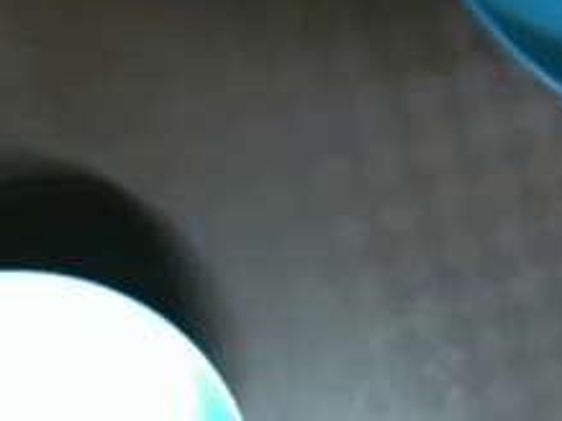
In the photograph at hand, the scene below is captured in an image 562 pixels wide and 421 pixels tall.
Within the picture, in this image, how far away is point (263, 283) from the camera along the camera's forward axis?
26.7cm

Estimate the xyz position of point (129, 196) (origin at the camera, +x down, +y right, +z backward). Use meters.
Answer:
(-0.004, -0.045, -0.263)

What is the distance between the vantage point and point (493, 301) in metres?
0.27

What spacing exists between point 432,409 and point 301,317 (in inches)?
2.16

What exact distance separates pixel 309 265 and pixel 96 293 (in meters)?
0.08

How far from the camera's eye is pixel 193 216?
0.27m

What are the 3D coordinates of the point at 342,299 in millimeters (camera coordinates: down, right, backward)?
(29, 20, -269)

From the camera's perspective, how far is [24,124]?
0.26 meters

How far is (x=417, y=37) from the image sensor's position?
0.27 meters

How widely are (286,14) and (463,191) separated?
0.256ft

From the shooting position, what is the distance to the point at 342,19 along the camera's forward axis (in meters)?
0.27

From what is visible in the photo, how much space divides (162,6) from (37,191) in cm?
6.7

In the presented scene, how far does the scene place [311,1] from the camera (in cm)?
26.4

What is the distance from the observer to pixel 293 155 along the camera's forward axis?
26.6 cm

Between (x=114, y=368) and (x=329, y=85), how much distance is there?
11.0 centimetres

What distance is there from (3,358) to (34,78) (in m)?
0.08

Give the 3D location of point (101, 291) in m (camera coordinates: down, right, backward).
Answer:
(0.021, -0.045, -0.217)

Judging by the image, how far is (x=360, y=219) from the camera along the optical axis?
0.879 feet
